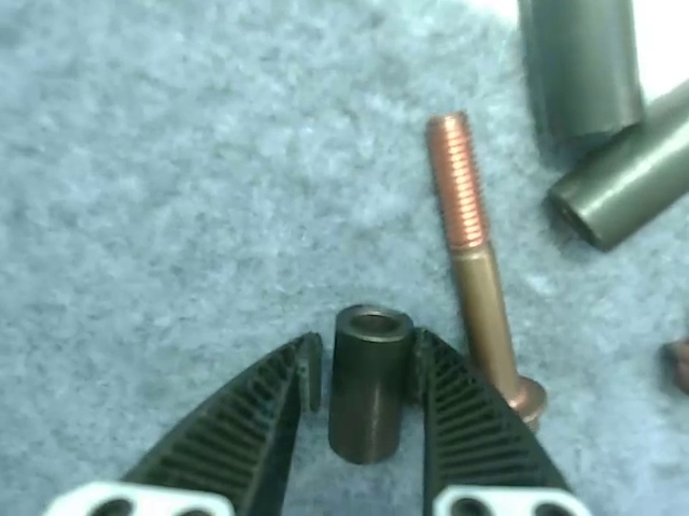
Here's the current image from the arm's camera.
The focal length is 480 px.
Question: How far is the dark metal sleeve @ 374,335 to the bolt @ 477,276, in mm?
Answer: I get 25 millimetres.

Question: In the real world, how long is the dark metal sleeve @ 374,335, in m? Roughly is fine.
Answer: Roughly 0.04 metres.

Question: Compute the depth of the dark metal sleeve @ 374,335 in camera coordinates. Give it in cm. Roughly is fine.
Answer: 10 centimetres.

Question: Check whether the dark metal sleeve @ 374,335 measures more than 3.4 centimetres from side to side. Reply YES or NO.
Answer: NO.

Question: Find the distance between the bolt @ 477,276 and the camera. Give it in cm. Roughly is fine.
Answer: I'd say 10 centimetres.

